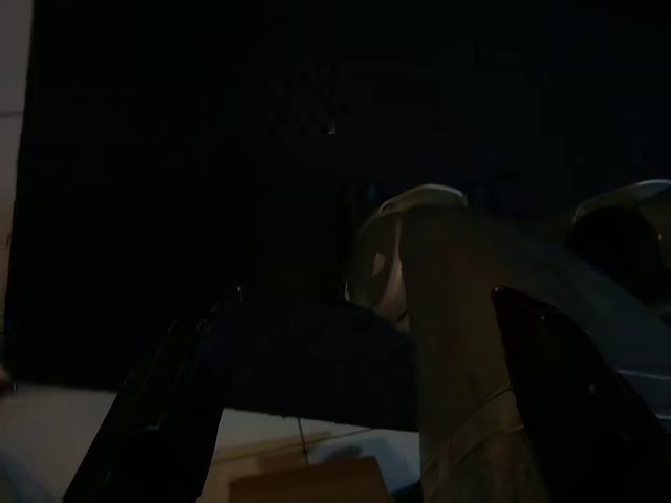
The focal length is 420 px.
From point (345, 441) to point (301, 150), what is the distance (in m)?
0.475

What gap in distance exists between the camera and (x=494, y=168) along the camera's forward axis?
64.5 cm

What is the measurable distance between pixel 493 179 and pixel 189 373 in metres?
0.650

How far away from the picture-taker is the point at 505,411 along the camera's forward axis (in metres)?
0.104

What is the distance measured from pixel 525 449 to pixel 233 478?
28.13 inches

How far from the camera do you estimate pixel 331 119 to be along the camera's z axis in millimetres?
617

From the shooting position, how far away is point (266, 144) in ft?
2.002

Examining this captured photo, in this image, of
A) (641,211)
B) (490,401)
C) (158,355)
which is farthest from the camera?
(641,211)

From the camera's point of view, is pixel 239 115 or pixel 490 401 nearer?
pixel 490 401

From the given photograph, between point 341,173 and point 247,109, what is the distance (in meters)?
0.164

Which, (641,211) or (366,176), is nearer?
(641,211)

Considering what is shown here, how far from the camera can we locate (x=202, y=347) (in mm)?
80

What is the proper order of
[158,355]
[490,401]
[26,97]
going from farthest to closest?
1. [26,97]
2. [490,401]
3. [158,355]

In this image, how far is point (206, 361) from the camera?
0.267ft

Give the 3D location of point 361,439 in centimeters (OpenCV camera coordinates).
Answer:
(4.3, 30.6, 70.4)

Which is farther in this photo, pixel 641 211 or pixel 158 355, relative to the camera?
pixel 641 211

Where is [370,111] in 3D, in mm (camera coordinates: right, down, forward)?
(52, -211, 614)

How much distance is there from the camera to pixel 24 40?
538 millimetres

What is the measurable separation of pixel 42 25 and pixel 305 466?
2.442 feet

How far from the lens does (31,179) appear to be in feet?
1.829

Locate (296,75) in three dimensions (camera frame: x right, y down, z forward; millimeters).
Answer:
(-57, -264, 614)

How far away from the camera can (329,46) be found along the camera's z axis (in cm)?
61.1

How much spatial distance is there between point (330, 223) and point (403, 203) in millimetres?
266
